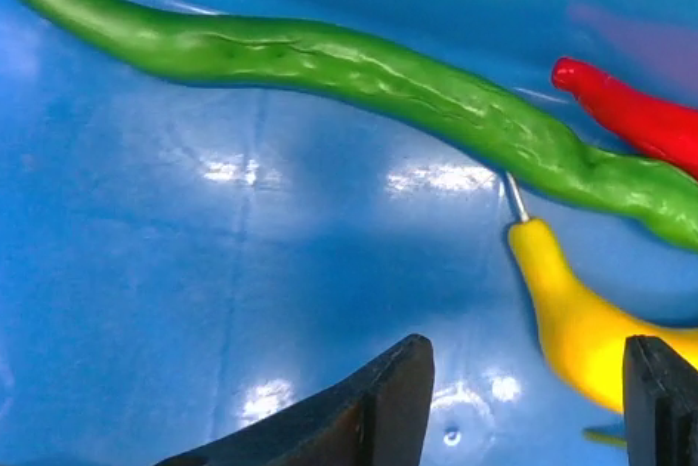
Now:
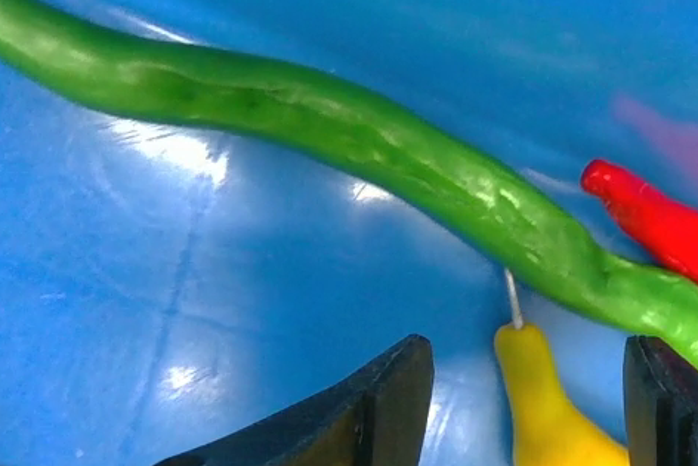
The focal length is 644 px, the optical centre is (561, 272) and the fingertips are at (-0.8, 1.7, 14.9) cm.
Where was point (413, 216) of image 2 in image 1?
[422, 139]
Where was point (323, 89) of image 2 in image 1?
[331, 36]
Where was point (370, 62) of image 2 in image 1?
[366, 9]
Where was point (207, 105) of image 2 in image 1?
[245, 60]
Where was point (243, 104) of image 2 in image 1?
[272, 56]
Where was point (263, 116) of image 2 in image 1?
[288, 64]
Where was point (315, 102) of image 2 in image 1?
[327, 48]
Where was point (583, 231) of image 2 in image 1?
[567, 130]
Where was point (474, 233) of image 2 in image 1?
[472, 143]
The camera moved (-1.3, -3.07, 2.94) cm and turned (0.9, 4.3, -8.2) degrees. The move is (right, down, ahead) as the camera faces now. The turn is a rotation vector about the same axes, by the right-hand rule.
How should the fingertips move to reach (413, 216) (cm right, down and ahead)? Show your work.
Same point in image 1: (422, 139)
Lens distortion: small
Without the rotation = (422, 139) rotated by (-0.9, -4.3, 8.2) degrees = (391, 125)
Parallax in y = 125 - 216 = -91 px
Pixels from centre = 125 - 272 = -147 px
Depth = (focal length * move down - pixels from centre * move ahead) / parallax = (644 * (-3.07) - (-147) * 2.94) / (-91) = (-1977.08 - (-432.18)) / (-91) = -1544.9 / (-91) = 17.0 cm
Right of the camera = (x - centre x) * depth / focal length = (413 - 561) * 17.0 / 644 = -3.9 cm
Down from the camera = (y - centre y) * depth / focal length = (216 - 272) * 17.0 / 644 = -1.5 cm
From the fingertips = (right, down, depth) - fingertips = (-3.9, -1.5, 17.0) - (-0.8, 1.7, 14.9) = (-3.1, -3.2, 2.1) cm
Between the fingers? no
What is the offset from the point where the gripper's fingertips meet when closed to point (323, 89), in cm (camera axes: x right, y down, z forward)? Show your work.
Same point in image 1: (331, 36)
Lens distortion: small
Without the rotation = (331, 36) rotated by (-0.9, -4.3, 8.2) degrees = (313, 6)
Parallax in y = 6 - 89 = -83 px
Pixels from centre = 6 - 272 = -266 px
Depth = (focal length * move down - pixels from centre * move ahead) / parallax = (644 * (-3.07) - (-266) * 2.94) / (-83) = (-1977.08 - (-782.04)) / (-83) = -1195.04 / (-83) = 14.4 cm
Right of the camera = (x - centre x) * depth / focal length = (323 - 561) * 14.4 / 644 = -5.3 cm
Down from the camera = (y - centre y) * depth / focal length = (89 - 272) * 14.4 / 644 = -4.1 cm
From the fingertips = (right, down, depth) - fingertips = (-5.3, -4.1, 14.4) - (-0.8, 1.7, 14.9) = (-4.5, -5.8, -0.5) cm
Between the fingers? no
